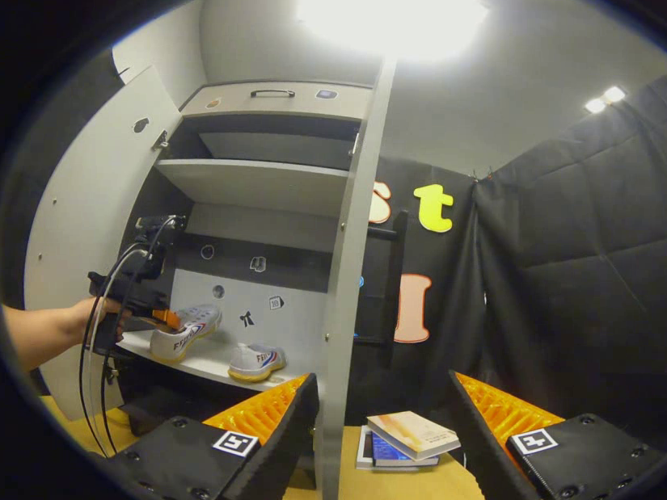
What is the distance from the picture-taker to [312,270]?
0.728m

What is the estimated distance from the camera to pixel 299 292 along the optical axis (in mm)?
710

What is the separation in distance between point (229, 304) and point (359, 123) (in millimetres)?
631

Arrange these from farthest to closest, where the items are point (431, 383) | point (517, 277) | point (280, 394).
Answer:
point (431, 383) → point (517, 277) → point (280, 394)

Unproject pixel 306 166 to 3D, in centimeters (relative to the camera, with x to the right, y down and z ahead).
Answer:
(-6.1, -19.3, 50.7)

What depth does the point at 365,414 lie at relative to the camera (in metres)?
0.922

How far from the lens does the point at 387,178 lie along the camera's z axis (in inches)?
50.56

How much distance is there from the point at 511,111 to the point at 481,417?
1.813 meters

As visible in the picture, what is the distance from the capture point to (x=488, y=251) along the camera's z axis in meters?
1.022

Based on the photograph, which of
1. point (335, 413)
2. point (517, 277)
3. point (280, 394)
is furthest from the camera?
point (517, 277)

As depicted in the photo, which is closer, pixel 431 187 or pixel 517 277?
pixel 517 277

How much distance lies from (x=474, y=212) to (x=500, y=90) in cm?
106.3

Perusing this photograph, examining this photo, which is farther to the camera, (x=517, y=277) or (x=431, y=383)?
(x=431, y=383)

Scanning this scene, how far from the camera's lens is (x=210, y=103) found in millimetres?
518

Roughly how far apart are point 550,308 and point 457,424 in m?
0.804

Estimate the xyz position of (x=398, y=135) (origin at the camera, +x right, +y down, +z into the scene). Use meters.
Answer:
(0.339, -0.759, 1.330)

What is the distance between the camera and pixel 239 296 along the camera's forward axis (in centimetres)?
69.8

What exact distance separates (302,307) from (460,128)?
146.0cm

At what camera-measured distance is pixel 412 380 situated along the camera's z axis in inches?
38.28

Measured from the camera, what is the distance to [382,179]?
4.200 feet

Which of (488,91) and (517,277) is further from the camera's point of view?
(488,91)

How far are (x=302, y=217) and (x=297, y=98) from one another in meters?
0.387

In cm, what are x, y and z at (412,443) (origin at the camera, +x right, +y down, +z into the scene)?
(17.3, 55.5, 46.0)
